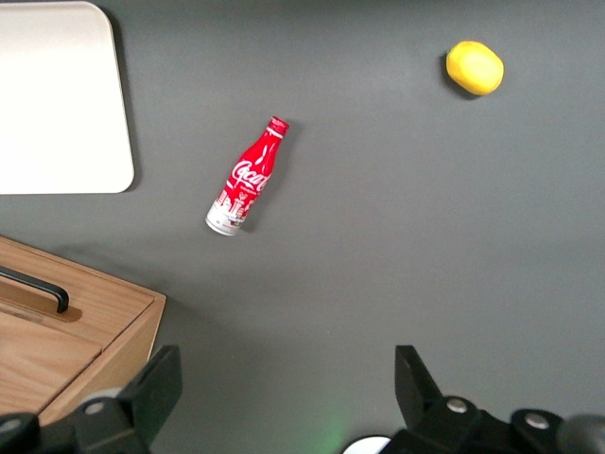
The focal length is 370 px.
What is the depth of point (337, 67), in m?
0.52
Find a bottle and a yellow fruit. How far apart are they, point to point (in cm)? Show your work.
Bottle: at (250, 174), depth ≈ 50.7 cm
Yellow fruit: at (475, 68), depth ≈ 47.1 cm
Gap across the image ≈ 32.7 cm
Depth gap = 50.7 − 47.1 = 3.6 cm
Distance = √(gap across the image² + depth gap²) = √(32.7² + 3.6²) = 32.9 cm
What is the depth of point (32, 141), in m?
0.56
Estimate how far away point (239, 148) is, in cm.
55.5
